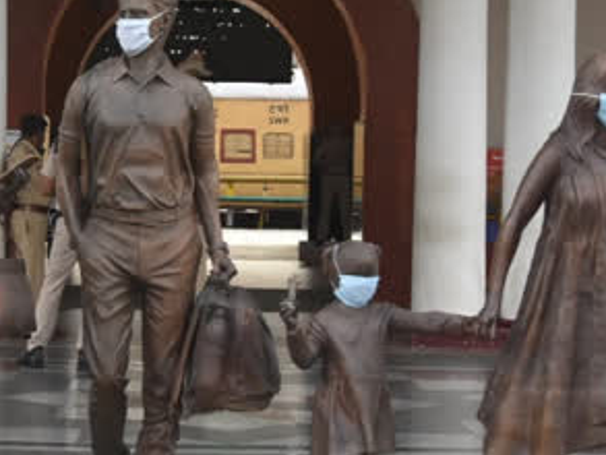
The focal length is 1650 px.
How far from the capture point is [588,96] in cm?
605

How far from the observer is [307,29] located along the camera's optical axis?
2075 cm

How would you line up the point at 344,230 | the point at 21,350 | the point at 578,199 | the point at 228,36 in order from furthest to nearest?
1. the point at 228,36
2. the point at 344,230
3. the point at 21,350
4. the point at 578,199

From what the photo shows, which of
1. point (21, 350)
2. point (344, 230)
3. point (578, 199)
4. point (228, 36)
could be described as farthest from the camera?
point (228, 36)

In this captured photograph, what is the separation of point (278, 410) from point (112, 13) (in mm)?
11139

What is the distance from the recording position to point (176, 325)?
642 cm

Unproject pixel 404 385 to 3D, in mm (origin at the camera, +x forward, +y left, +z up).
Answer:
(11580, -699, -1099)

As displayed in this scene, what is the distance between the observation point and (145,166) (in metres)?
6.34

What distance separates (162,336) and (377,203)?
9.41 metres

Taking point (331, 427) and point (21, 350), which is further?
point (21, 350)

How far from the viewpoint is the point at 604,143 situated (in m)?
6.14

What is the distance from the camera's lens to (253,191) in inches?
1255

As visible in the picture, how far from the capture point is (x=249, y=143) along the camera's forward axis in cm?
3170

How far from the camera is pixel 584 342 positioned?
6055mm

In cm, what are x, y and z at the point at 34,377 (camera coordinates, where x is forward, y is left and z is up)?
(1138, 187, -104)

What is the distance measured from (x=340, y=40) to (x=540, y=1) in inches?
297

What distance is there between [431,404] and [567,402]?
4786 millimetres

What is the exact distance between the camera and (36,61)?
15769 millimetres

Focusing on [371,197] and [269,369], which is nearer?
[269,369]

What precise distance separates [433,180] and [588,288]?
7.73 meters

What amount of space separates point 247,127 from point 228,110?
489 mm

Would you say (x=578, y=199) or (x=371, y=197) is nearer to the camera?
(x=578, y=199)

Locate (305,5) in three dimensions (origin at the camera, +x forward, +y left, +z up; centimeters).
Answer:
(2066, -2, 279)
